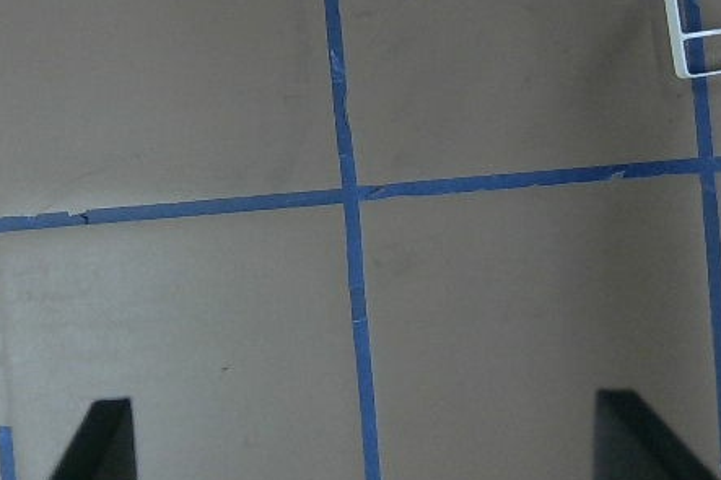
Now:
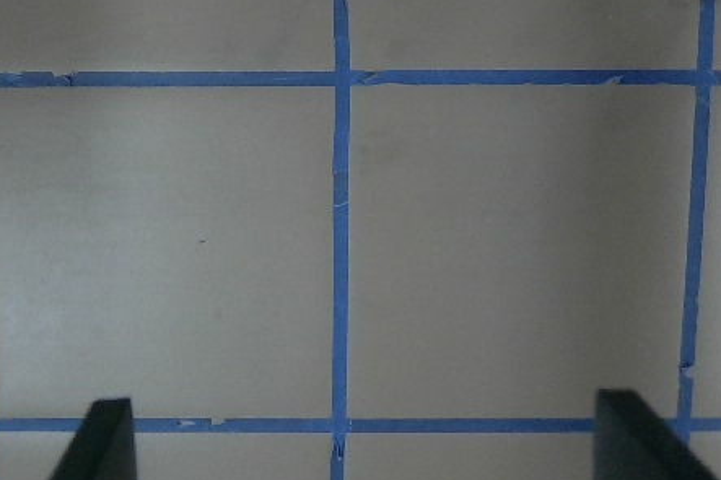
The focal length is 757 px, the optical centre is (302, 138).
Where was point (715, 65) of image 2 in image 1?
[716, 152]
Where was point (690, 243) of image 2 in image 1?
[715, 331]
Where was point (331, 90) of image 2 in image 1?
[340, 207]
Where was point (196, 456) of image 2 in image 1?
out of view
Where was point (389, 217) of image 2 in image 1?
[410, 329]
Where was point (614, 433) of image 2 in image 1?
on the gripper
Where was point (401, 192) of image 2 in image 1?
[419, 303]
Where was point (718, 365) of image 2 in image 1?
out of view
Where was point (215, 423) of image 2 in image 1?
out of view
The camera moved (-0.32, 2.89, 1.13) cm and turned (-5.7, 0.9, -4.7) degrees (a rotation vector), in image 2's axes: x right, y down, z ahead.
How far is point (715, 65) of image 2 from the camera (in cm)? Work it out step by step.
In image 1: (716, 152)
Lens distortion: small
Without the rotation = (716, 152) rotated by (5.7, -0.9, 4.7) degrees = (702, 110)
Shift in y = 110 - 65 = 45 px
Pixels from centre = 110 - 138 = -28 px
Depth = (focal length * move down - pixels from centre * move ahead) / shift = (757 * 2.89 - (-28) * 1.13) / 45 = (2187.73 - (-31.64)) / 45 = 2219.37 / 45 = 49.3 cm
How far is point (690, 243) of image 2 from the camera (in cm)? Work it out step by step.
In image 1: (715, 331)
Lens distortion: small
Without the rotation = (715, 331) rotated by (5.7, -0.9, 4.7) degrees = (677, 283)
Shift in y = 283 - 243 = 40 px
Pixels from centre = 283 - 138 = 145 px
Depth = (focal length * move down - pixels from centre * move ahead) / shift = (757 * 2.89 - 145 * 1.13) / 40 = (2187.73 - 163.85) / 40 = 2023.88 / 40 = 50.6 cm
